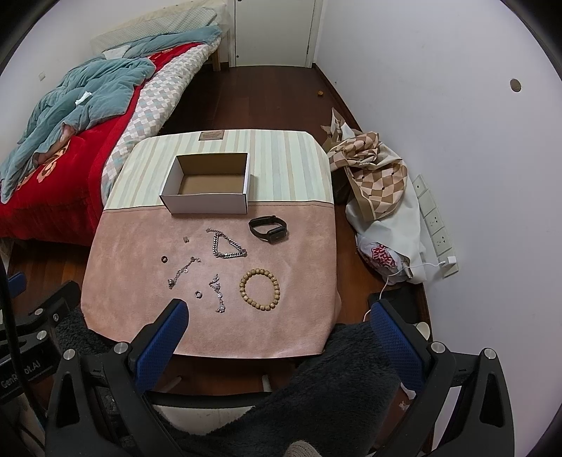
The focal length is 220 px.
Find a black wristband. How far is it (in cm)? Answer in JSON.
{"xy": [276, 233], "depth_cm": 42.5}
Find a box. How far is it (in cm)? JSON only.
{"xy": [202, 183], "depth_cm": 49.8}
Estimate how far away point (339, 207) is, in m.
1.050
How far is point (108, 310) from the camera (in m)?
0.342
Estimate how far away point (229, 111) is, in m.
1.388
